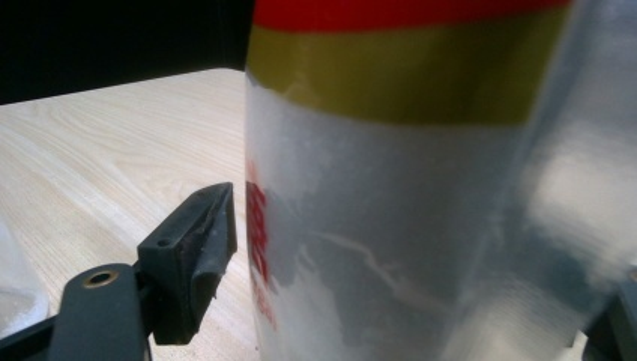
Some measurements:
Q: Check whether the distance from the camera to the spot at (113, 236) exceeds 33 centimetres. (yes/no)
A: no
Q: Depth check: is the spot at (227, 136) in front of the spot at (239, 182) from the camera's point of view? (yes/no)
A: no
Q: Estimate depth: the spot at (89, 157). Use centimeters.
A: 31.8
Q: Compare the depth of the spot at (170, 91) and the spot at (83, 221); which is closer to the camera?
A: spot at (83, 221)
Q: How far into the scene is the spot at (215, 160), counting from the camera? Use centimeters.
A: 31.2
